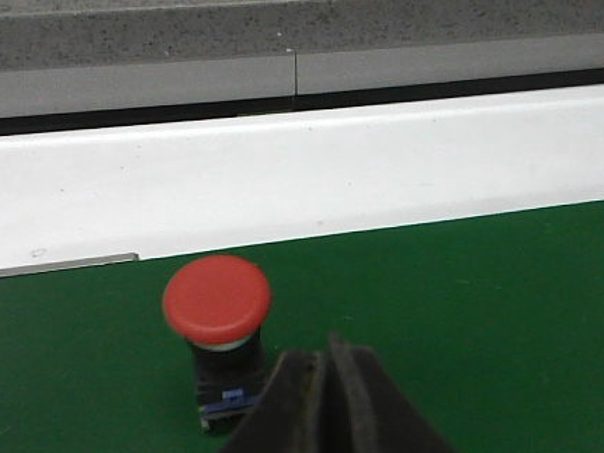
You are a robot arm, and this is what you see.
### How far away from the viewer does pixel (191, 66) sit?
50.1 cm.

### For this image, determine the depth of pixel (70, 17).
45.1 cm.

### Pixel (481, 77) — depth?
54.3 cm.

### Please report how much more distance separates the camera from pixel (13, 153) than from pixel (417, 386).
19.9 cm.

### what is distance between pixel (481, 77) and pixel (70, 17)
30.4 cm.

